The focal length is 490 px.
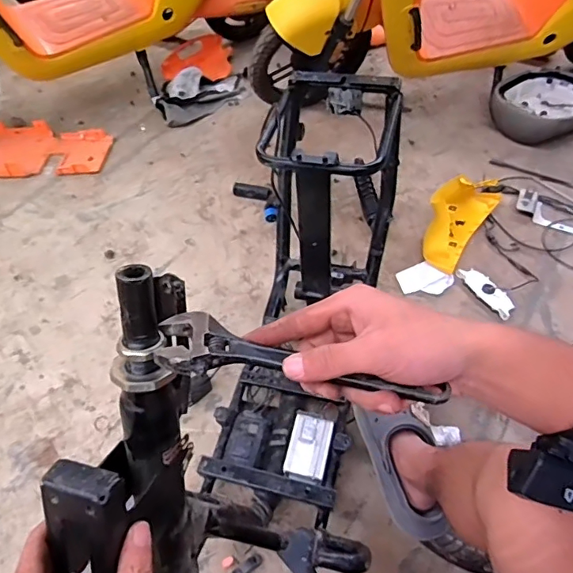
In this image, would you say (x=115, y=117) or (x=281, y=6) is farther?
(x=115, y=117)

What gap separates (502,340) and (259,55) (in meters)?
1.31

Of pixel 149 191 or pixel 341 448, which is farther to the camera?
pixel 149 191

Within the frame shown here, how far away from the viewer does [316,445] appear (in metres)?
0.83

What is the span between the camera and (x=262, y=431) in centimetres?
86.1

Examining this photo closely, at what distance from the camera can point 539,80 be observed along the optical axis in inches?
63.44

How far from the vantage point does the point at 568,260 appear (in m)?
1.21

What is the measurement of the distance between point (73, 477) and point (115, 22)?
1581mm

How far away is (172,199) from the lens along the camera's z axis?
1348 millimetres

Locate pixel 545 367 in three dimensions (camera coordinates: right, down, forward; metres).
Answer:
(0.156, 0.049, 0.294)

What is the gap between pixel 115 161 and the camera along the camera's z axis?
145.8 centimetres

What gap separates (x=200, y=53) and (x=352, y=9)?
2.436ft

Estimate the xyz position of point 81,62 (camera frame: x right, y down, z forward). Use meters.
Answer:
(-0.623, -0.683, 1.487)

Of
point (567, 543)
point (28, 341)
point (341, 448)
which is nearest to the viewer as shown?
point (567, 543)

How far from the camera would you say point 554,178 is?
56.77 inches

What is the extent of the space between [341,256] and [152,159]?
668mm

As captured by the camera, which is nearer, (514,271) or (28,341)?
(28,341)

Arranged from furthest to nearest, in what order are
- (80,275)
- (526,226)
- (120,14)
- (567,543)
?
(120,14) > (526,226) > (80,275) > (567,543)

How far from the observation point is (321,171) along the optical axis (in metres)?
0.77

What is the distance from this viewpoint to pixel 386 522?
0.82 m

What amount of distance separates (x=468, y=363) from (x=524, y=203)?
1.18 m

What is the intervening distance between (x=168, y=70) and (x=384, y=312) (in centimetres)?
167.4

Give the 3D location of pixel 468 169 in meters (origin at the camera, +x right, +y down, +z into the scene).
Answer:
(0.526, -0.337, 1.407)
